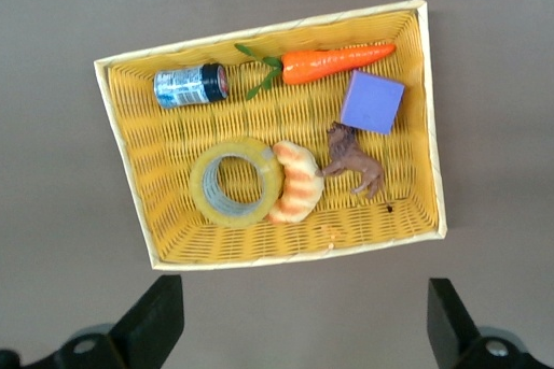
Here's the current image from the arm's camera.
Report the purple block seen at <373, 97>'s offset above or below the gripper's aim line in the gripper's frame.
6.7 centimetres up.
Figure out if the end effector must move up or down in its own image frame to point at the carrot seen at <302, 67>.
Up.
tcp to the tape seen at <222, 210> along the approach axis, how far
37.1 centimetres.
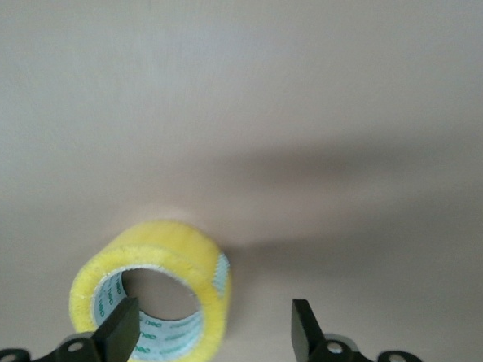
Report the tape seen at <173, 349>'s offset above or below the gripper's aim line in the gripper's frame.
5.6 centimetres down.
tcp to the tape seen at <173, 349> along the approach axis, how far
5.4 centimetres.
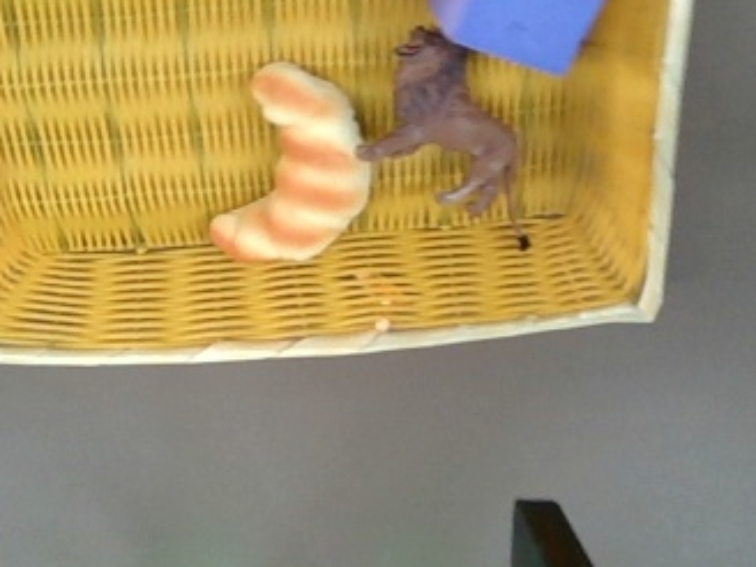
Report the yellow basket seen at <65, 116>'s offset above or below the gripper's aim line in the gripper's frame.
6.5 centimetres up.
tcp to the striped croissant toy seen at <321, 180> along the approach axis, how far
30.8 centimetres.
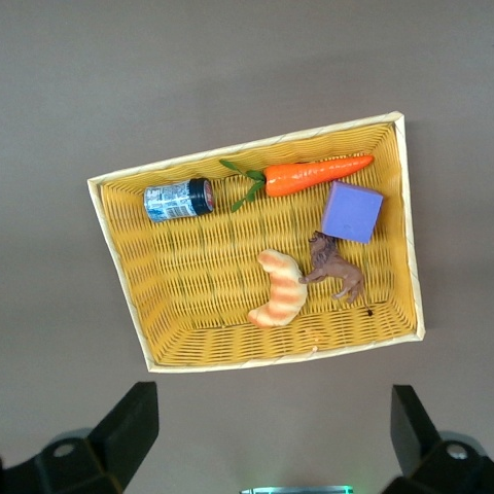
Report the toy carrot seen at <285, 179>'s offset above or below the gripper's aim line in the gripper's frame.
10.7 centimetres up.
tcp to the yellow basket seen at <193, 278> along the approach axis, how far
41.8 centimetres.
